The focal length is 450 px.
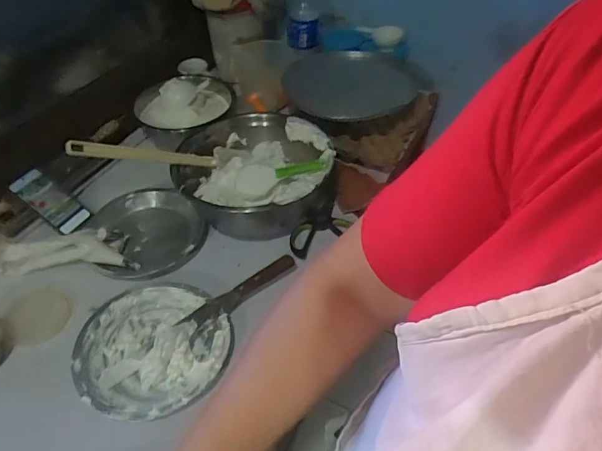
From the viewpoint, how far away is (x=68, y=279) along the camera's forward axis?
31.85 inches

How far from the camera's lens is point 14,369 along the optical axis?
724 millimetres

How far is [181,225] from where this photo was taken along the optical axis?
940mm

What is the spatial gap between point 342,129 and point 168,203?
42.0 centimetres

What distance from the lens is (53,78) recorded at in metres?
1.07

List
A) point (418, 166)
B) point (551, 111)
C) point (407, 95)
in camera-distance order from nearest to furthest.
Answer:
point (551, 111) < point (418, 166) < point (407, 95)

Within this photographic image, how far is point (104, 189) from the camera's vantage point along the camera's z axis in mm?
1120

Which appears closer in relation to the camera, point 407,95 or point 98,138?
point 98,138

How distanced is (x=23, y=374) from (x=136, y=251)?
0.29 m

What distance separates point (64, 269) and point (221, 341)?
34.8 cm

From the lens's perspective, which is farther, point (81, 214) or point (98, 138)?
point (98, 138)

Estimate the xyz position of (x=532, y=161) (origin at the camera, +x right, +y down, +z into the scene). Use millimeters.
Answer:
(106, -29, 217)

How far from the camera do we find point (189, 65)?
121.9 cm

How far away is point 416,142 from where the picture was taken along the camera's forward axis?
112.5cm

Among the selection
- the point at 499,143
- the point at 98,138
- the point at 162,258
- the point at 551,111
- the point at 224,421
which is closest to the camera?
the point at 551,111

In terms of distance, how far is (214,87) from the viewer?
111.1 cm

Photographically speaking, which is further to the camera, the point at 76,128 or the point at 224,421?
the point at 76,128

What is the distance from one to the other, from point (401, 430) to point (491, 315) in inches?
4.20

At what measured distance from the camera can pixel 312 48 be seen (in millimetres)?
1258

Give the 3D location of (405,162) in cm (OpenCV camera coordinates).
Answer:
(24.9, -15.2, 110.5)

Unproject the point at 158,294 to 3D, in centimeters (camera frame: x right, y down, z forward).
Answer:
(-25.0, 12.1, 77.1)

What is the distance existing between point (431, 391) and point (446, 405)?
0.01m

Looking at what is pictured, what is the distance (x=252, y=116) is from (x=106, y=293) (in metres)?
0.47
